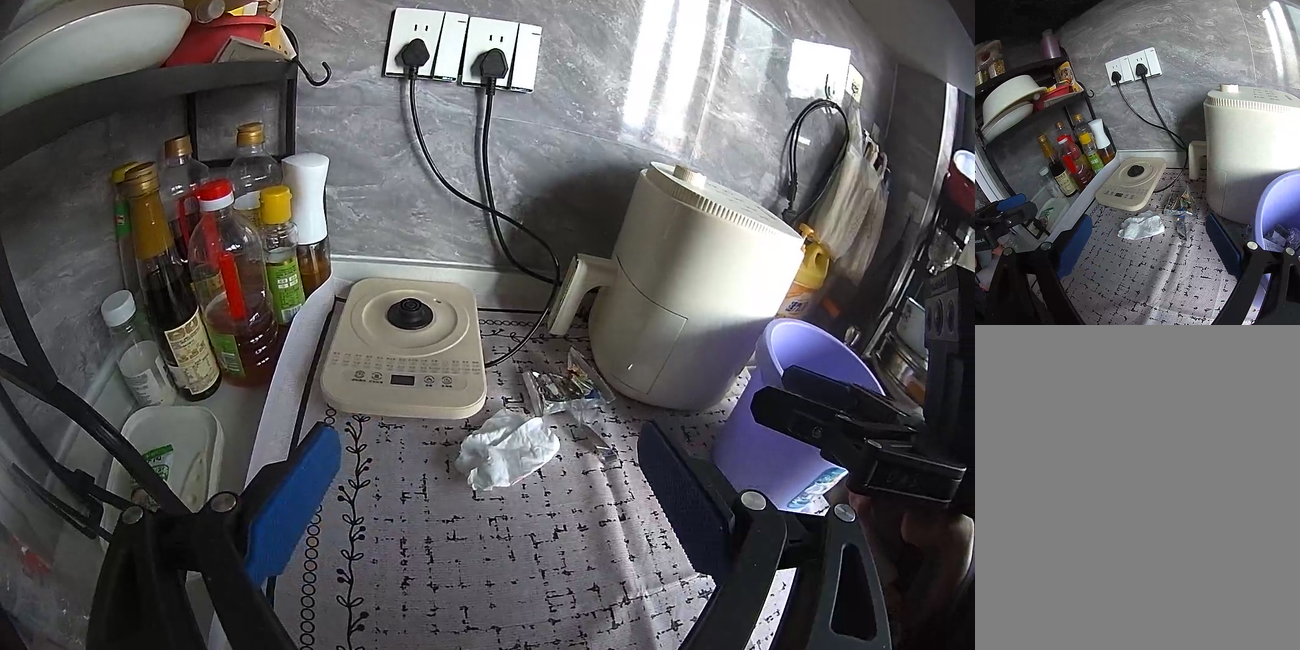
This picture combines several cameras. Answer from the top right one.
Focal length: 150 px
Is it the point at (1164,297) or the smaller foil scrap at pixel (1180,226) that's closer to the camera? the point at (1164,297)
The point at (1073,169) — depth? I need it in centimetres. Somewhere near 47.5 cm.
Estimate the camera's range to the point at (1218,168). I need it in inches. Approximately 9.4 in.
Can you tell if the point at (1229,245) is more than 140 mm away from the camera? Nope
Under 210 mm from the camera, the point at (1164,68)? Nope
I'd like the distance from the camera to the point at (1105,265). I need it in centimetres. 27.5 cm from the camera.
